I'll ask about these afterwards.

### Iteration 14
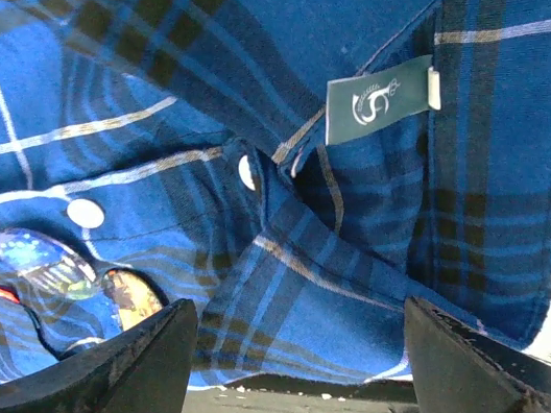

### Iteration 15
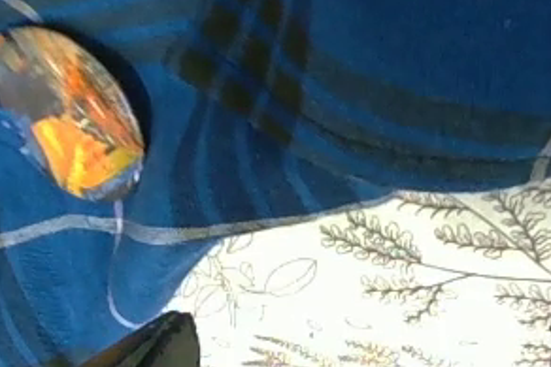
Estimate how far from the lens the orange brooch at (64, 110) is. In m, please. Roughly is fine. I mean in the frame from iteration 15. 0.17m
